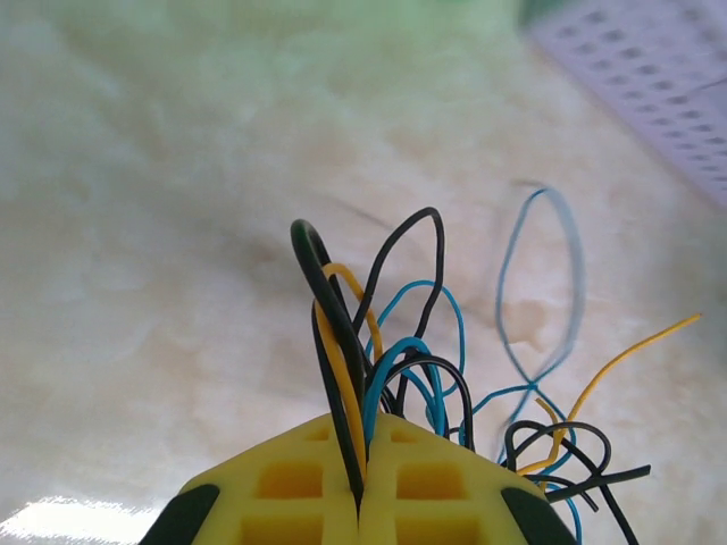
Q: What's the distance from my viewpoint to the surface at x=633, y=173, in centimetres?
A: I'd say 29.1 cm.
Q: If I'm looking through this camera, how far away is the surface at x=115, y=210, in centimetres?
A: It's roughly 15.7 cm from the lens.
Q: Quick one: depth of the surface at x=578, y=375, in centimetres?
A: Roughly 26.6 cm from the viewpoint.
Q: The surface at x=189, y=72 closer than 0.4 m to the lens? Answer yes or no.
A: Yes.
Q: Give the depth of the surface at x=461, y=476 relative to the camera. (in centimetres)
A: Somewhere near 6.8 cm.
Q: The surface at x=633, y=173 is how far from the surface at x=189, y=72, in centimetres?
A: Roughly 27.4 cm.
